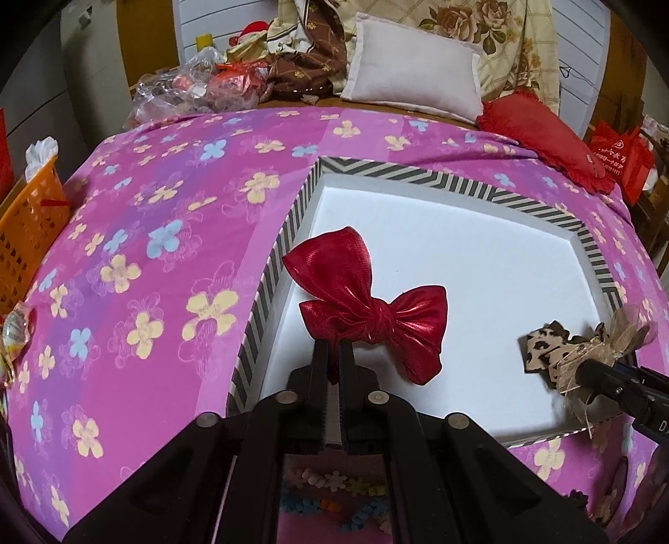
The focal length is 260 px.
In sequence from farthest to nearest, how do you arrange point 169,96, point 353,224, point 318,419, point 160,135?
point 169,96
point 160,135
point 353,224
point 318,419

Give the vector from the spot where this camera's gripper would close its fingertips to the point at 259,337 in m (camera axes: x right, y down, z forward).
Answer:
(-0.041, -0.004, 0.004)

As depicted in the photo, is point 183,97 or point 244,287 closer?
point 244,287

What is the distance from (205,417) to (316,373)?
0.044 m

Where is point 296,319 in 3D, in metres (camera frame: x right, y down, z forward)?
(-0.025, 0.025, 0.166)

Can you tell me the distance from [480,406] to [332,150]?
0.322 m

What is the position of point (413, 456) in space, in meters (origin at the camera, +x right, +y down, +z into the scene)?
(0.020, 0.044, 0.052)

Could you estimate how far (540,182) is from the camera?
315 millimetres

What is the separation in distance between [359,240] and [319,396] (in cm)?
8.9

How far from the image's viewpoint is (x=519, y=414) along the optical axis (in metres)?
0.125

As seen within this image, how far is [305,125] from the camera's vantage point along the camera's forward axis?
0.363m

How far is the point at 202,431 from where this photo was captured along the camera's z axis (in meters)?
0.058

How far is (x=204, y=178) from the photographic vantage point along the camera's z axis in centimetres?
27.4

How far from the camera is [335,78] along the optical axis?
1.788 ft

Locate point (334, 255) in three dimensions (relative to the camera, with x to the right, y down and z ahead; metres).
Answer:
(0.000, -0.013, 0.135)

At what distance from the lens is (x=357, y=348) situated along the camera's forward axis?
156 millimetres

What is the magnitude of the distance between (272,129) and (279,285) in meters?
0.323

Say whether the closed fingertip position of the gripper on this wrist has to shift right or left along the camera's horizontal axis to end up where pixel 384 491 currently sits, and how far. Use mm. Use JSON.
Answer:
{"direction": "right", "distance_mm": 26}

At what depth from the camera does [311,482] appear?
10.5 centimetres

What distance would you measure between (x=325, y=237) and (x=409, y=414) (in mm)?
100

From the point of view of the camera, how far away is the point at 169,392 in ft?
0.437

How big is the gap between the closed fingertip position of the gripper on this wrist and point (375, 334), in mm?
23

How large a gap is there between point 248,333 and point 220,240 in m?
0.119

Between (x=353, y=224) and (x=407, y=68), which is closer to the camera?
(x=353, y=224)

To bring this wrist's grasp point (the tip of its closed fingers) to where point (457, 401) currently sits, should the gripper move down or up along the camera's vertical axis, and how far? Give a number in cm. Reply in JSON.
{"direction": "down", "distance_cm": 4.0}

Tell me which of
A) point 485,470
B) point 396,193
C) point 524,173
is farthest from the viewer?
point 524,173
